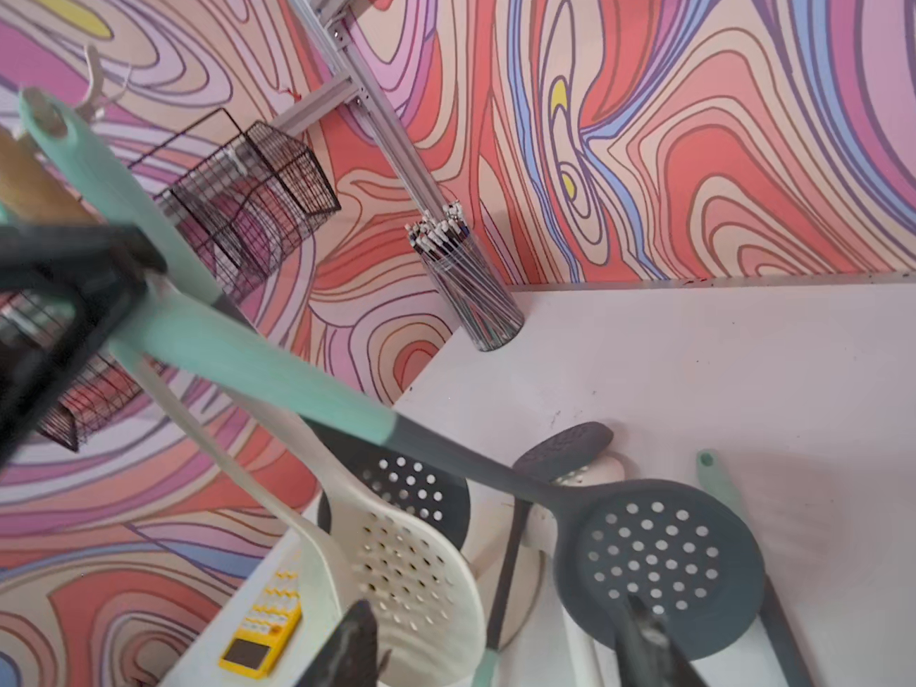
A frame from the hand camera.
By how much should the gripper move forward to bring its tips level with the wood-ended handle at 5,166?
14.4cm
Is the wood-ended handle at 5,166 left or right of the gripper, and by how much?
20.4cm left
